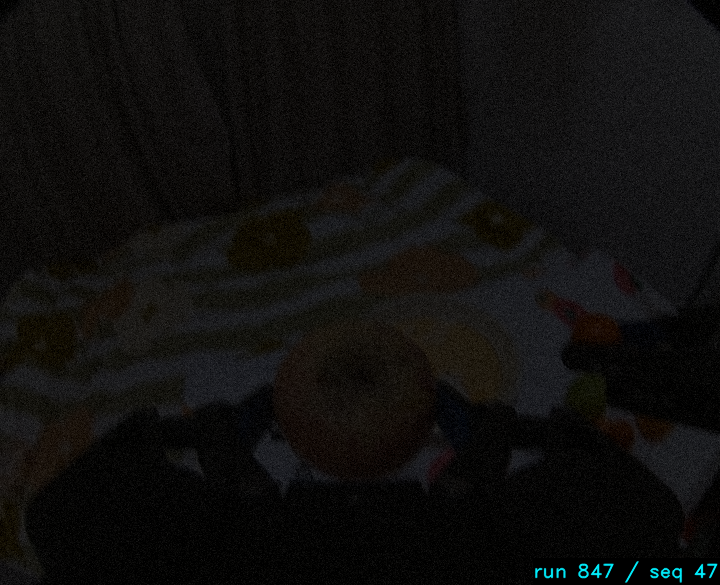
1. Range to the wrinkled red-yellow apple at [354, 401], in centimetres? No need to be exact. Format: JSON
{"result_cm": 11}
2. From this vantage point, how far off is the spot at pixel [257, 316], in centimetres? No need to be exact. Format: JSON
{"result_cm": 76}
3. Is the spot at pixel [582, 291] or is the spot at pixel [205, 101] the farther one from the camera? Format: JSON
{"result": "spot at pixel [205, 101]"}
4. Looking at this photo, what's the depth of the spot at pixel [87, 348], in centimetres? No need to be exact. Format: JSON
{"result_cm": 70}
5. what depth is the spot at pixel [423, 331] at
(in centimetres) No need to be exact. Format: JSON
{"result_cm": 41}
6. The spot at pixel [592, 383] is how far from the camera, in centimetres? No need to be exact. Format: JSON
{"result_cm": 27}
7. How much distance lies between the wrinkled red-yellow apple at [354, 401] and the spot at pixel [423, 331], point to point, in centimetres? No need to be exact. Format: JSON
{"result_cm": 31}
